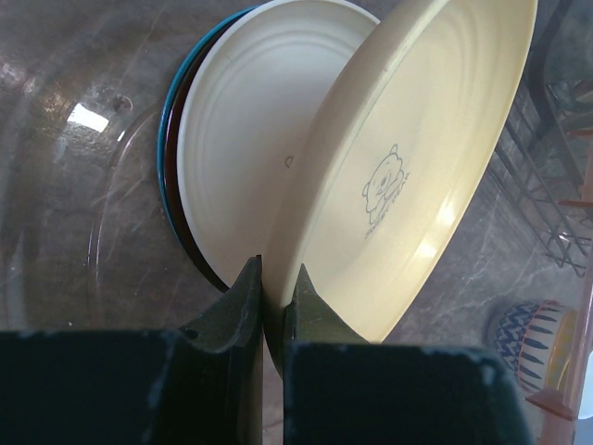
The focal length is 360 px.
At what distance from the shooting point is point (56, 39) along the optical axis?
187 mm

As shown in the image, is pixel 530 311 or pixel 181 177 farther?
pixel 530 311

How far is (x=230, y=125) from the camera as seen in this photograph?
0.212m

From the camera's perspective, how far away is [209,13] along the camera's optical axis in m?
0.225

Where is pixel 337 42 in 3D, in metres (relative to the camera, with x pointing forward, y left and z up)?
(0.233, -0.028, 0.118)

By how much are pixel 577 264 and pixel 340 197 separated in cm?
62.4

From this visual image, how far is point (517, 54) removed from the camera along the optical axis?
176mm

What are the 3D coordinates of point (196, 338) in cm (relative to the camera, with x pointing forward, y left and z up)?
(7.1, 1.9, -2.2)

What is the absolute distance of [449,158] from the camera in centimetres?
22.4

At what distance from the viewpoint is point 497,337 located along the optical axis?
0.441m

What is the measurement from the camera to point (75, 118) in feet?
0.645

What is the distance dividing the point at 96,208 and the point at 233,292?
145 mm

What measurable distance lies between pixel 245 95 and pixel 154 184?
77 mm

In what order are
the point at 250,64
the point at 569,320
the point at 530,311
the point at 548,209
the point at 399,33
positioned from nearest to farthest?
the point at 399,33 < the point at 250,64 < the point at 569,320 < the point at 530,311 < the point at 548,209

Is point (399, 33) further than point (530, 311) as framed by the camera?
No

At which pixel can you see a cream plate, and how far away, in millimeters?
[250,139], 221 millimeters

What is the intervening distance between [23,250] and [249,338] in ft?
0.598

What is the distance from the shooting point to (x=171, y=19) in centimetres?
21.5
